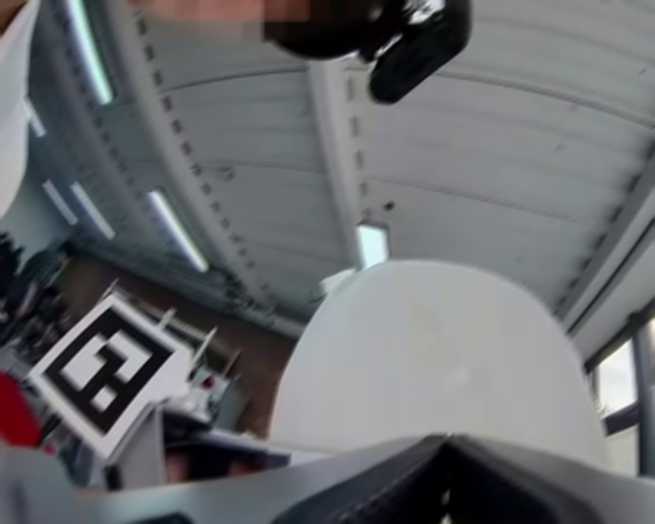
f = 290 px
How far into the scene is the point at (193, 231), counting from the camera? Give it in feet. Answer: 12.8 feet, roughly.
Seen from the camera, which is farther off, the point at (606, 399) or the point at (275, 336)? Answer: The point at (275, 336) is further.
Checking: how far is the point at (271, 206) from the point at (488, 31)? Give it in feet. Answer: Roughly 7.5 feet.
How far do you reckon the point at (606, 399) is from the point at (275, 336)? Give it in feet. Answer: roughly 13.4 feet
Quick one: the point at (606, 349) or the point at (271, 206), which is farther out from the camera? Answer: The point at (271, 206) is farther.
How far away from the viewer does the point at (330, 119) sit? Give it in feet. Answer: Its depth is about 5.3 feet.
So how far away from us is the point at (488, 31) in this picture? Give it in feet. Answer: About 3.3 feet.
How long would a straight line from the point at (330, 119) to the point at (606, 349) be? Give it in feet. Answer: That's roughly 8.5 feet.
